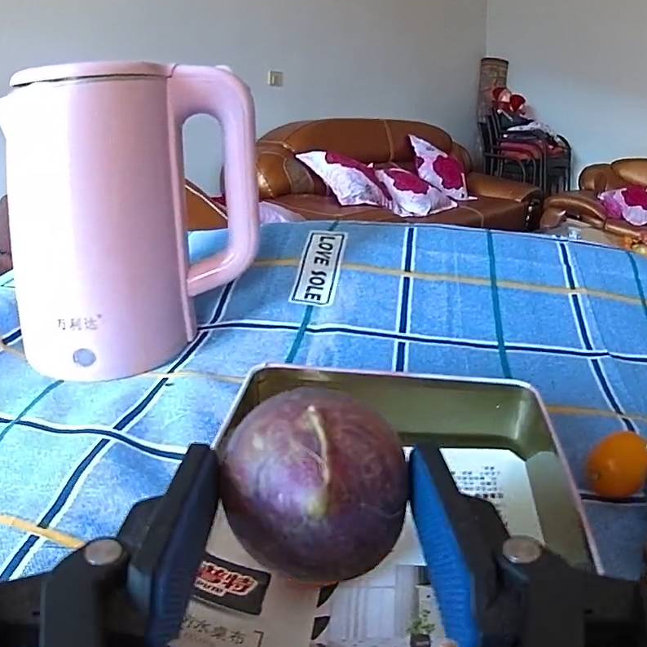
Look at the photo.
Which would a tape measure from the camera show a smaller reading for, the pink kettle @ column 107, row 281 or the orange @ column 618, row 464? The orange
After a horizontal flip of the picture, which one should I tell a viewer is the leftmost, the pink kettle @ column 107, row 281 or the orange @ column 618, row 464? The orange
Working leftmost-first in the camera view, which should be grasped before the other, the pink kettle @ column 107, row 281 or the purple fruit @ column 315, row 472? The pink kettle
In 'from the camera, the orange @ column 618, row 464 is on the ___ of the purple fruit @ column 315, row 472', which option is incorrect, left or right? Left
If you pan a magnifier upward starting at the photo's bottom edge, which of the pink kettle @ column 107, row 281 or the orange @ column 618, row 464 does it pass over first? The orange
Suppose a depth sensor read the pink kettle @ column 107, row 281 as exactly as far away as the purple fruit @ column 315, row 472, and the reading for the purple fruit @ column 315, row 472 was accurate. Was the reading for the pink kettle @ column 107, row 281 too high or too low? Too low
